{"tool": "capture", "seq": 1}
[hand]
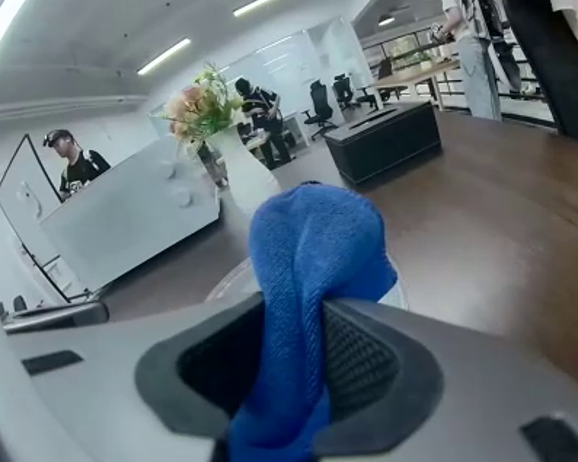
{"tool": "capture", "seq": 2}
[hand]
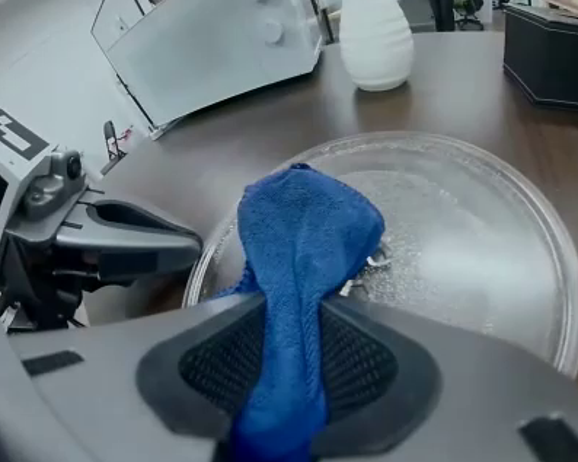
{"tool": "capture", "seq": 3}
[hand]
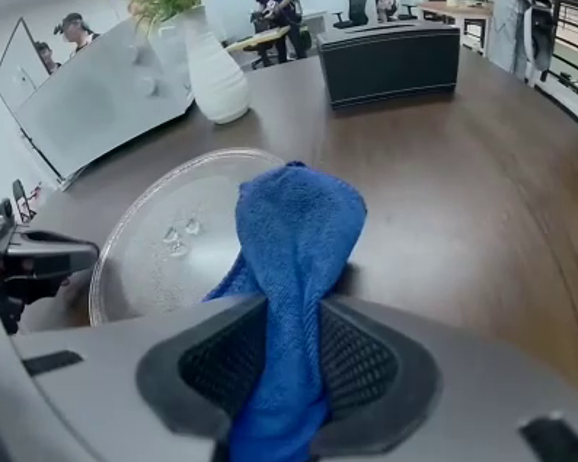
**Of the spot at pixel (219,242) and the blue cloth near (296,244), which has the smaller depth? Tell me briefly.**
Looks like the blue cloth near (296,244).

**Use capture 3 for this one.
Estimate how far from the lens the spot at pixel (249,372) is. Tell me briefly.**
Maybe 10.0cm.

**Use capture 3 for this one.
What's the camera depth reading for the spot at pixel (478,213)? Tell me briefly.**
Somewhere near 14.8cm.

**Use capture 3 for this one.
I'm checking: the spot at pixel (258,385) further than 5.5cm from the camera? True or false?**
true

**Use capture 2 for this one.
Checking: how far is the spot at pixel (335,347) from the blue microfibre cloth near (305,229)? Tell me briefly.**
About 5.8cm, straight-line.

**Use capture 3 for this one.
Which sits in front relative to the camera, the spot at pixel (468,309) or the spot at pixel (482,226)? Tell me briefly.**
The spot at pixel (468,309), it seems.

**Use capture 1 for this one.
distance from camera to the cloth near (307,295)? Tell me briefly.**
Roughly 10.6cm from the viewpoint.

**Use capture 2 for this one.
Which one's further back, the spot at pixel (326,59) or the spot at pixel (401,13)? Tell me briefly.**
The spot at pixel (326,59) is the more distant one.

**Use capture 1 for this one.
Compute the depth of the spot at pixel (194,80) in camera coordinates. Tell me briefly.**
Looks like 29.9cm.

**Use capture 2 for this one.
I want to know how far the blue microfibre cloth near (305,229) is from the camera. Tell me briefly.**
About 11.4cm.

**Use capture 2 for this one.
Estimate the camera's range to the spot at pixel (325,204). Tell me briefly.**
Its depth is about 11.7cm.

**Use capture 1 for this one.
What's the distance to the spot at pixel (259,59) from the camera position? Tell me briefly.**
The depth is 390.1cm.

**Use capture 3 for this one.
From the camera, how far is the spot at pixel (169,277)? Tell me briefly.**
That's 18.8cm.

